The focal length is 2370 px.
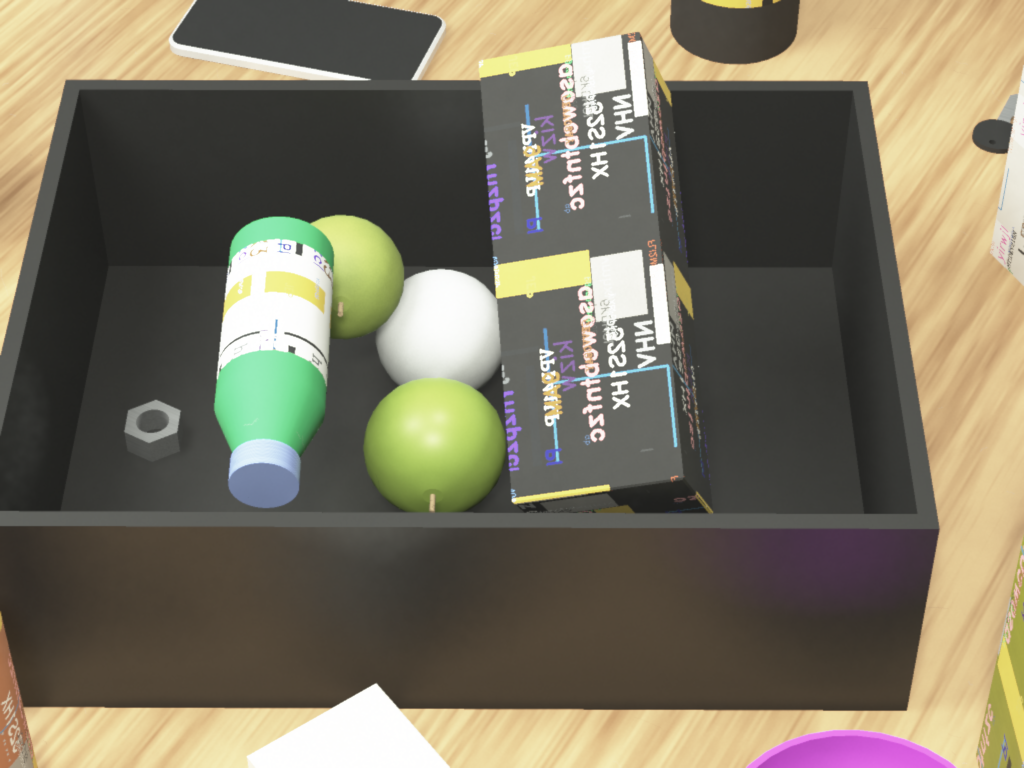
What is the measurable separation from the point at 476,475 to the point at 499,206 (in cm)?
13.6

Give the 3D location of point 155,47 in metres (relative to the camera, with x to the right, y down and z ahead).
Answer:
(-0.211, -0.199, 1.403)

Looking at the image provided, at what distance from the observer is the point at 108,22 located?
4.661ft

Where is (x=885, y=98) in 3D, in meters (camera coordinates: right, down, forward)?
(0.215, -0.164, 1.364)

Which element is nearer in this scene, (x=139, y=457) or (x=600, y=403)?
(x=600, y=403)

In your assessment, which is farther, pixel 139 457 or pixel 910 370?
pixel 139 457

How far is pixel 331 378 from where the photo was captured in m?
1.197

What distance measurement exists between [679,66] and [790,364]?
0.848 feet

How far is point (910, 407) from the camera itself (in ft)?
3.328

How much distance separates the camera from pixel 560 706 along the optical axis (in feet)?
3.440

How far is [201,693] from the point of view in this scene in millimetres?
1044

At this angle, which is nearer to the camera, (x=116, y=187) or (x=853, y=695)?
(x=853, y=695)

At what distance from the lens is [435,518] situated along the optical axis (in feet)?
3.182

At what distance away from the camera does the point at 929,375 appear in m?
1.200

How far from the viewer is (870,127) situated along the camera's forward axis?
1.152 metres

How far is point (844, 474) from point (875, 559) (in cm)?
17.2

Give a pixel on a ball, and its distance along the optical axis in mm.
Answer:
(442,331), 1139 mm

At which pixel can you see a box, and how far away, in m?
[593, 282], 1.007 m

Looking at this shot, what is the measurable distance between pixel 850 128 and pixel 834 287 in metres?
0.099
